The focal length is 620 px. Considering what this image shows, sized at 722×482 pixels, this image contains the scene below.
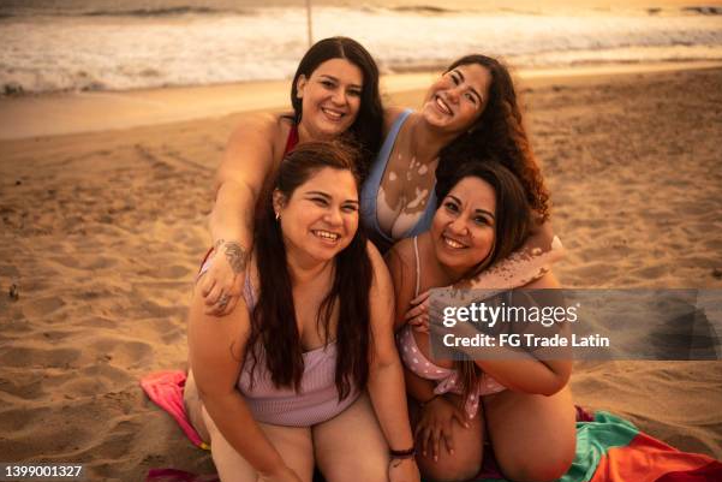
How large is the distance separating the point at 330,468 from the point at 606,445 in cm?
140

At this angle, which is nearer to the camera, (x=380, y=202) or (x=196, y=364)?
(x=196, y=364)

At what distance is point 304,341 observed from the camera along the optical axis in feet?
8.19

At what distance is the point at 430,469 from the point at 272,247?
1.26m

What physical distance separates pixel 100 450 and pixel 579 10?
2639 cm

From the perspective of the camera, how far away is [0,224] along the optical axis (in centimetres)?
577

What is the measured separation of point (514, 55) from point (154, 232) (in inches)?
617

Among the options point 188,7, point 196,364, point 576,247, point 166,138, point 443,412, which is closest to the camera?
point 196,364

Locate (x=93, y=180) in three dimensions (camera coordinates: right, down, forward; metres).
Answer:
(-3.07, -0.69, 7.09)

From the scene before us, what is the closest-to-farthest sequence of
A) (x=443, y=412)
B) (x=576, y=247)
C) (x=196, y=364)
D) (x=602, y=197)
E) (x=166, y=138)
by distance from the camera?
(x=196, y=364) → (x=443, y=412) → (x=576, y=247) → (x=602, y=197) → (x=166, y=138)

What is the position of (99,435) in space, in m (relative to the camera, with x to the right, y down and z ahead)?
(-1.31, 0.97, 3.08)

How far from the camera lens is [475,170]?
264 cm

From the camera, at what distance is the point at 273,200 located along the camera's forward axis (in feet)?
7.99

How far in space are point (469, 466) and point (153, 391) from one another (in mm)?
1762

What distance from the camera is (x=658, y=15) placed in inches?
929

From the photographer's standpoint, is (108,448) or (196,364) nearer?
(196,364)

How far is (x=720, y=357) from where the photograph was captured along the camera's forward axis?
12.2ft

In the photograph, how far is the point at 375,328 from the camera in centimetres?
250

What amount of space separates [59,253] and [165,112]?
239 inches

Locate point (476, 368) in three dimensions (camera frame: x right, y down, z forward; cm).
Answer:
(52, 57, 276)

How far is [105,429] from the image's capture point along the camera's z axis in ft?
10.3

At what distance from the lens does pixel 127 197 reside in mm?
6622
